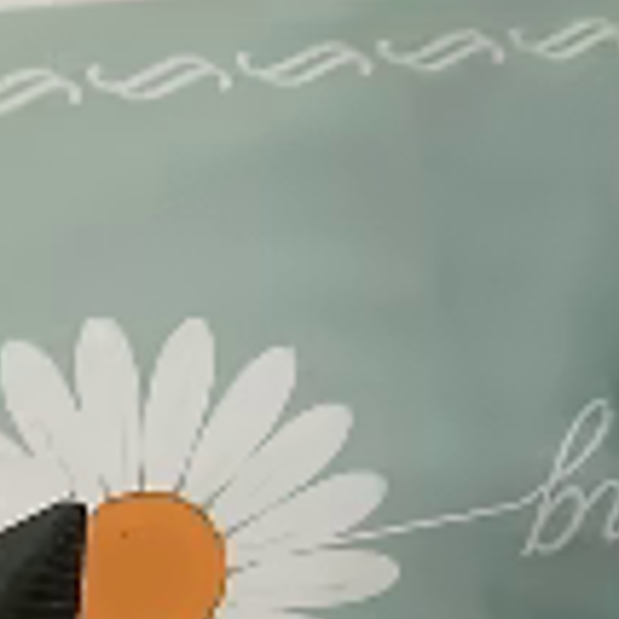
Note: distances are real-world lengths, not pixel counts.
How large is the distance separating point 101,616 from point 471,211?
0.128 meters

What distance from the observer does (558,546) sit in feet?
1.113

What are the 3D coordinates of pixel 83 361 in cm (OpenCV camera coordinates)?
(-5.0, 1.2, 31.1)

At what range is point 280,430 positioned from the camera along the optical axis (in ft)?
1.055

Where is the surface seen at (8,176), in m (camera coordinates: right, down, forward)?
(-0.066, -0.029, 0.309)

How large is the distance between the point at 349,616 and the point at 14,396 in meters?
0.093

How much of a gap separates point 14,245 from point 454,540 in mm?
123

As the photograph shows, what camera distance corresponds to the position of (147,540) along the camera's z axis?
1.028 feet

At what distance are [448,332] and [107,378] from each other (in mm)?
82

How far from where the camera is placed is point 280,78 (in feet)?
1.064

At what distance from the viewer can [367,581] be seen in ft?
1.071

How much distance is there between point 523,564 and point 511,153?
0.330ft

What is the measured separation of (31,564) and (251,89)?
22.8 cm

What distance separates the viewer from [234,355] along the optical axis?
0.319 meters

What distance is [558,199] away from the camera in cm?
34.1

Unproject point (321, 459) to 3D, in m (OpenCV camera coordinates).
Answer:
(0.003, 0.035, 0.324)

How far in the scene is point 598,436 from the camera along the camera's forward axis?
13.47 inches

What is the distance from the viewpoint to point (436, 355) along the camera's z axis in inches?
13.05
